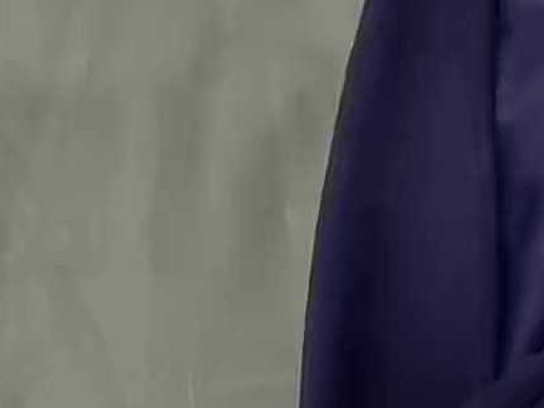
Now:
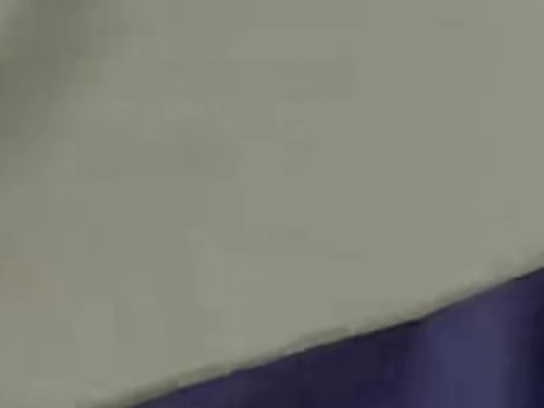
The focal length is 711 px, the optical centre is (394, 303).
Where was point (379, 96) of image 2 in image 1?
out of view
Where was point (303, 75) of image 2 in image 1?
out of view
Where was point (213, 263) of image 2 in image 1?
out of view
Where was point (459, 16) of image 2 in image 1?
out of view
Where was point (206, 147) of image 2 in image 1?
out of view
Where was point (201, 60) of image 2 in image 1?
out of view
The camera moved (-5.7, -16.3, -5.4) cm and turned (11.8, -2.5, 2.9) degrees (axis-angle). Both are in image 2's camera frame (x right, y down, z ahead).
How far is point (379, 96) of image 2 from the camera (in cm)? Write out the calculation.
In image 1: out of view, so can't triangulate
Estimated depth ≈ 57.5 cm
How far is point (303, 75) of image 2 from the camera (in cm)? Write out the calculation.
In image 1: out of view, so can't triangulate
Estimated depth ≈ 59.4 cm
